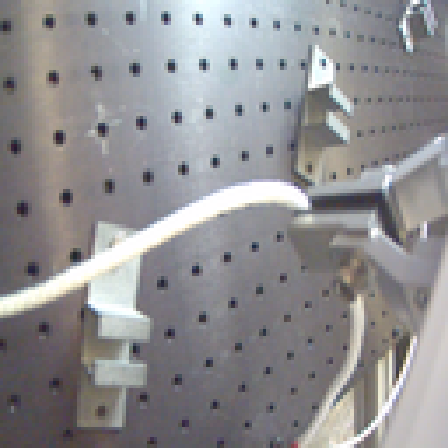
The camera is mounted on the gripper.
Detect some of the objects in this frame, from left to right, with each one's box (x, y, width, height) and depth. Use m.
1. metal pegboard: [0, 0, 448, 448]; 0.207 m
2. metal bracket: [77, 224, 73, 206]; 0.173 m
3. metal bracket: [294, 46, 60, 136]; 0.274 m
4. metal bracket: [399, 0, 39, 52]; 0.409 m

